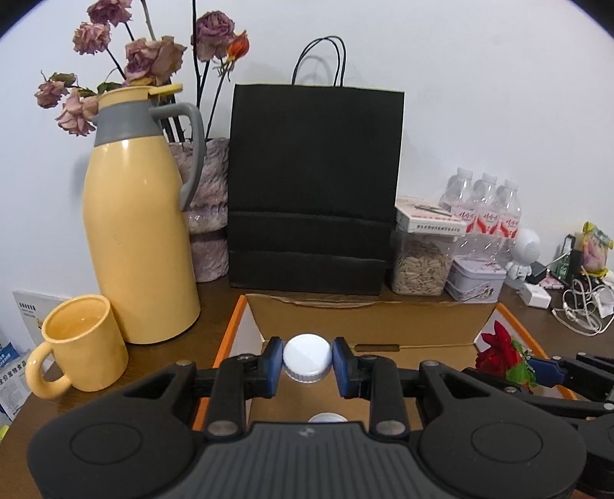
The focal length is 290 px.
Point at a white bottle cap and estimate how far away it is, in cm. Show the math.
Position in the image: (307, 357)
Edge pixels: (307, 333), (307, 384)
Size in pixels = 384 − 333 = 51 px
Physical size ≈ 2.7 cm
Distance from the camera = focal length × physical size / size in pixels = 290 × 2.7 / 51 = 15.4 cm
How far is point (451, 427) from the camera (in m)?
0.056
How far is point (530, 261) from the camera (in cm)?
49.0
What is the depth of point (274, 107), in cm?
35.4
